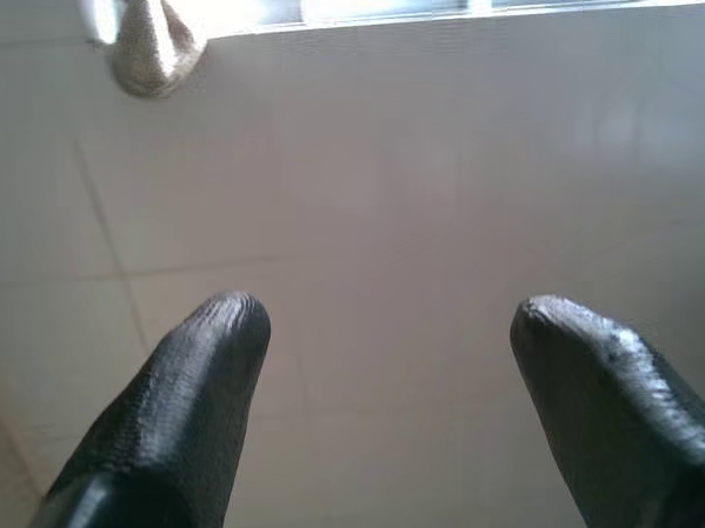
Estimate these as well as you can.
**Question:** I'd like the distance from the camera to pixel x=650, y=102. (Unit: centimetres)
**Answer:** 48.5 centimetres

**Question:** how far is pixel x=119, y=234 from pixel x=560, y=460 in real life
(Unit: centimetres)
**Answer:** 51.7 centimetres

**Question:** Depth estimate for pixel x=144, y=283, please. (Unit: centimetres)
**Answer:** 53.9 centimetres

**Question:** please estimate depth for pixel x=560, y=460
(Unit: centimetres)
**Answer:** 8.3 centimetres

**Question:** Depth to pixel x=212, y=515, please. (Unit: centimetres)
**Answer:** 6.7 centimetres

**Question:** Quick one: depth of pixel x=119, y=234, in centimetres?
**Answer:** 51.0 centimetres

**Question:** Pixel x=521, y=353 — depth, in centimetres?
**Answer:** 9.5 centimetres

**Question:** please estimate depth for pixel x=246, y=329
(Unit: centimetres)
**Answer:** 9.0 centimetres

